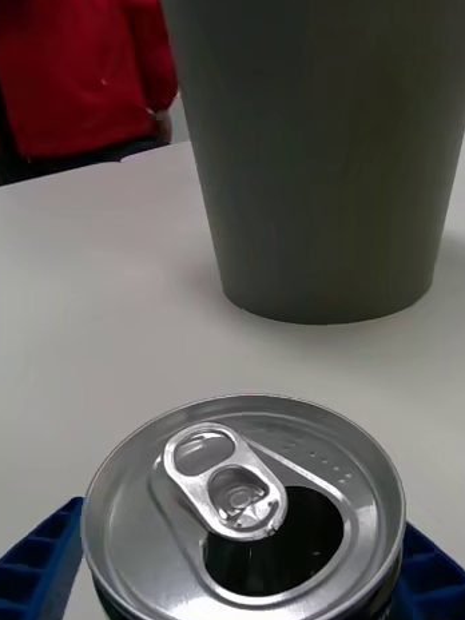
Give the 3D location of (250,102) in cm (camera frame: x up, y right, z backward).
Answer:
(10.8, 0.9, -28.5)

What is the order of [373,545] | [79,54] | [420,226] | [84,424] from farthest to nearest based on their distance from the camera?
[79,54]
[420,226]
[84,424]
[373,545]

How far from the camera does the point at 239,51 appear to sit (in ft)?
0.896

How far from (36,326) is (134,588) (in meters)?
0.331

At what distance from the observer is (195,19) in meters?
0.281

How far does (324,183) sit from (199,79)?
0.090m

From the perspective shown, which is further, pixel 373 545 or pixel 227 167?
pixel 227 167

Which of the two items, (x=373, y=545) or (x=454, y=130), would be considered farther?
(x=454, y=130)

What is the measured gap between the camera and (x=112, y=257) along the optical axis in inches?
19.50

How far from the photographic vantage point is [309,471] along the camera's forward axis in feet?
0.294

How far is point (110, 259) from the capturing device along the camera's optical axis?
1.602 ft

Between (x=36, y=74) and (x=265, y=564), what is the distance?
1.123 metres

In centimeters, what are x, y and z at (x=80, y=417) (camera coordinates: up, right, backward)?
(-5.7, -8.0, -27.2)

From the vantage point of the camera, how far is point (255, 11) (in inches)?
10.20

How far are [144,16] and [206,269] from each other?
83.3cm

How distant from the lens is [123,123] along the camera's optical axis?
3.626ft

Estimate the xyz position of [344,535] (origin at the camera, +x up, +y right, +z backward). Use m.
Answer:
(-0.036, 0.018, -0.080)

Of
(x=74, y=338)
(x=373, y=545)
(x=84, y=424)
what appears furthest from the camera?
(x=74, y=338)

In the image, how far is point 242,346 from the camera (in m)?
0.331

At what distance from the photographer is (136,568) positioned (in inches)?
2.97

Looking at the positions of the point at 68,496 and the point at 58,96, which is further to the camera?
the point at 58,96

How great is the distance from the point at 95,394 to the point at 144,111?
0.962 m
